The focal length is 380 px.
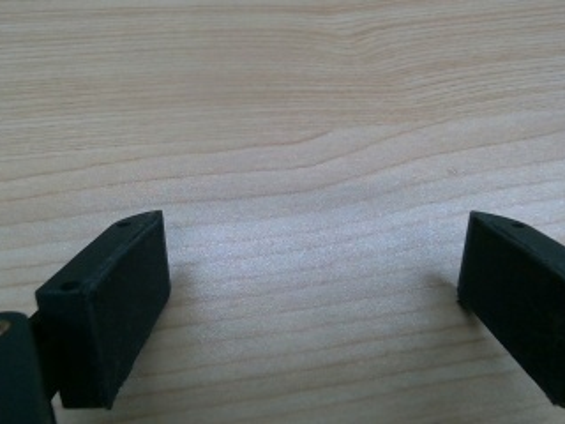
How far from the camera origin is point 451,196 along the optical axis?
0.12 metres

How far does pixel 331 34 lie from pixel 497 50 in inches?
2.62

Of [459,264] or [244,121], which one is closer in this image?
[459,264]

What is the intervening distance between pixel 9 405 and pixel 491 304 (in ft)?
0.27

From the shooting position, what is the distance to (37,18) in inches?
6.29

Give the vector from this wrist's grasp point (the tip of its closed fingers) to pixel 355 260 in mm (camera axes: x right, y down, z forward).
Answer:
(14, 7, 0)

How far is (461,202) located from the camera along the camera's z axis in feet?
0.40

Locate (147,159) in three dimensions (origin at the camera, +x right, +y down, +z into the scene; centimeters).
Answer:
(-4.5, -1.8, 12.8)

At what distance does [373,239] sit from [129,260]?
2.81 inches

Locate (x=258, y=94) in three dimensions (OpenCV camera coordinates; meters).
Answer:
(-0.009, -0.043, 0.141)

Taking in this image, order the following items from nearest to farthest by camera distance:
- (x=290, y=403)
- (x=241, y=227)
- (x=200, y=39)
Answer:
(x=290, y=403) → (x=241, y=227) → (x=200, y=39)

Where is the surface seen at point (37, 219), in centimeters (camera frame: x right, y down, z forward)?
(-7.7, 0.2, 11.9)

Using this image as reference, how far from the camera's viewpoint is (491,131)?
13.5cm

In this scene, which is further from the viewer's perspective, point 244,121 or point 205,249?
point 244,121

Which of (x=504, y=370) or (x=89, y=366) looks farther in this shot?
(x=504, y=370)

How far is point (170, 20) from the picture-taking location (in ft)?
0.52

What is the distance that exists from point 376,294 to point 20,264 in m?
0.11

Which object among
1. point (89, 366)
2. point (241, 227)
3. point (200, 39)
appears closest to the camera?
point (89, 366)

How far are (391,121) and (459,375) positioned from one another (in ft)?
0.28

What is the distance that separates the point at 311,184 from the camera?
12.5cm

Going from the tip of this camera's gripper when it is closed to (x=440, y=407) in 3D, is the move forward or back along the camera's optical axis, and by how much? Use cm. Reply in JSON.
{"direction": "back", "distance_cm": 1.7}

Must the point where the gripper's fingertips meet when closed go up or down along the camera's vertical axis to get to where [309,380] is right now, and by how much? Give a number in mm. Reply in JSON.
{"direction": "down", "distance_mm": 37}

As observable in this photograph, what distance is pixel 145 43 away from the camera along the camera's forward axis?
0.15m

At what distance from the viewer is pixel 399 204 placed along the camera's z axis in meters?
0.12

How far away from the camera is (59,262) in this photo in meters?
0.11

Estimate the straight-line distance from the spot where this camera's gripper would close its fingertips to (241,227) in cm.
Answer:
2.2

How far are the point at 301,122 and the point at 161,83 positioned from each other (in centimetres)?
5.5
